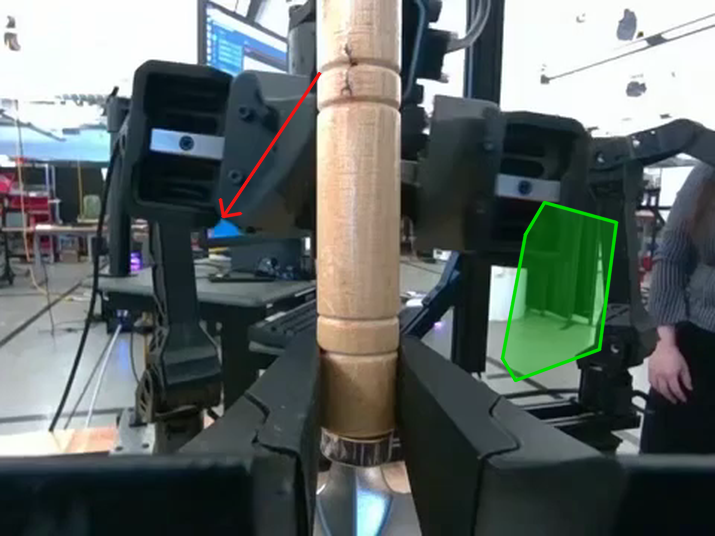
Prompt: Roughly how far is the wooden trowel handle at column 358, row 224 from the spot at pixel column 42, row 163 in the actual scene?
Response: 556 centimeters

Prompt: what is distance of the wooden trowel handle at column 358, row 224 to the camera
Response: 9 centimeters

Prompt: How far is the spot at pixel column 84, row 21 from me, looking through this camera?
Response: 428 centimeters

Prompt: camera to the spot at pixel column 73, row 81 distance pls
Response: 441 centimeters

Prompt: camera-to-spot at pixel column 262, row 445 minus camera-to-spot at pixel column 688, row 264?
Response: -102 centimeters

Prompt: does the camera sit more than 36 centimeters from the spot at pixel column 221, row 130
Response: no

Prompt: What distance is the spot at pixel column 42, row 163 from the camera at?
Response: 455 centimeters

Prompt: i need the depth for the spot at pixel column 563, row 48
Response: 481 centimeters

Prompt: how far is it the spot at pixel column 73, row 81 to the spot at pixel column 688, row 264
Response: 511 centimeters

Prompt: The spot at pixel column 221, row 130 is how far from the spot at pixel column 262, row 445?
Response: 16 centimeters

